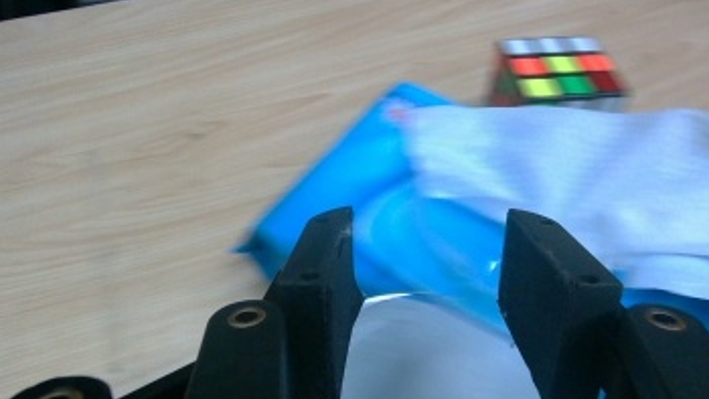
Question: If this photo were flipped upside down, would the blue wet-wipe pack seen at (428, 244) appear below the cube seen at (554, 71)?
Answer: no

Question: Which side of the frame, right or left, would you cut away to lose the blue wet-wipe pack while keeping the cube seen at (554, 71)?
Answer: left

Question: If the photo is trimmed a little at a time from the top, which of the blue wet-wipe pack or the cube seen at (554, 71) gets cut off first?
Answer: the cube

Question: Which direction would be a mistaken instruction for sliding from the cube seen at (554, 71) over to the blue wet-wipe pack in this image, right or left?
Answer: right

